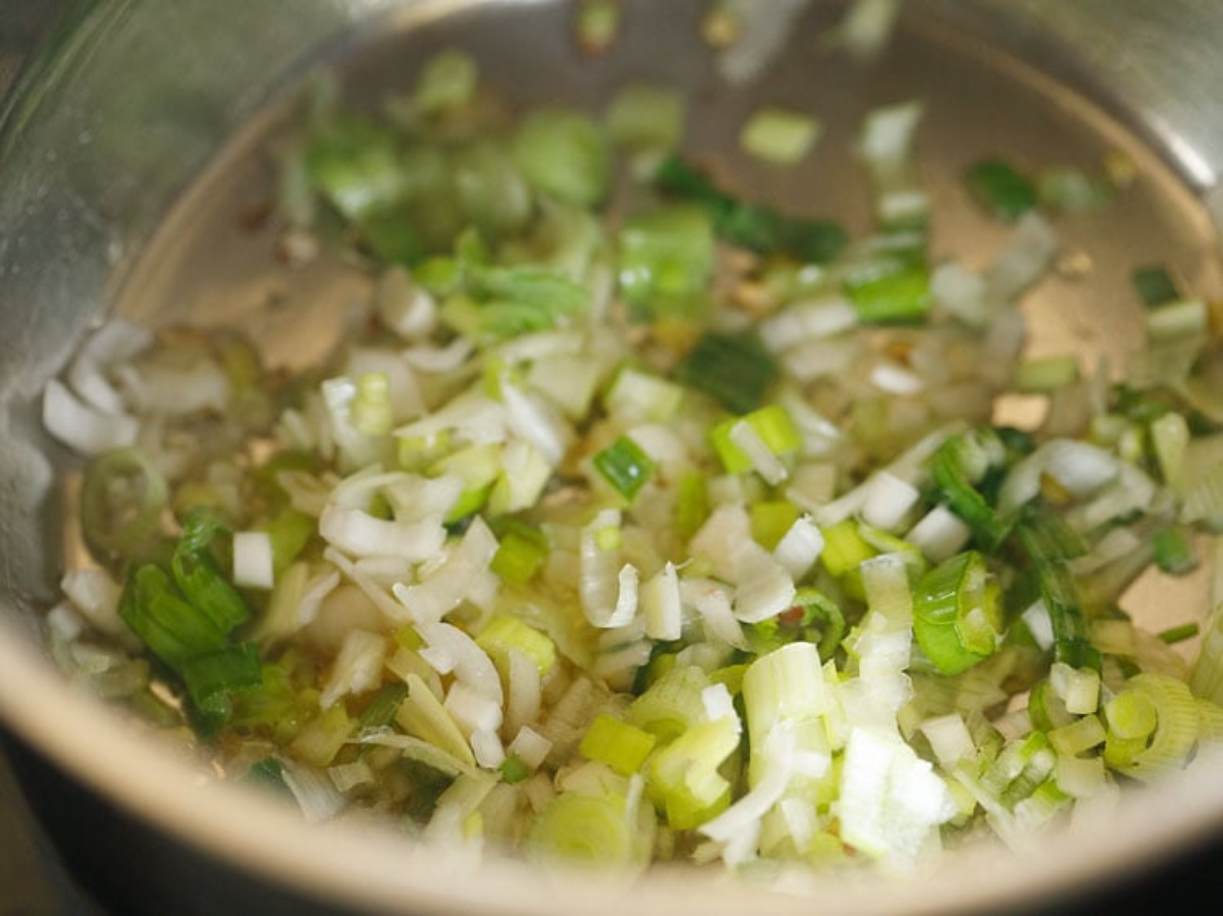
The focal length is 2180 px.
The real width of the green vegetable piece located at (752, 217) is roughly 0.8 cm.
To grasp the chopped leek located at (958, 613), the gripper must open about 1.3 cm.
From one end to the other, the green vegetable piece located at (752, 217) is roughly 3.5 cm.
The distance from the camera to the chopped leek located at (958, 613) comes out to 32.7 cm.
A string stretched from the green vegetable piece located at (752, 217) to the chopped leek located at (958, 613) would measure 9.5 cm.
